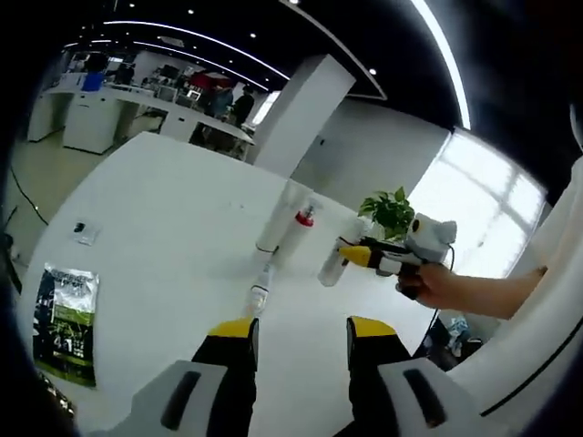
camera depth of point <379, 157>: 2.65 meters.
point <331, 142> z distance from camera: 3.32 meters.
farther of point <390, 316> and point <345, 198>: Point <345, 198>.
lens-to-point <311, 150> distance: 3.61 meters.
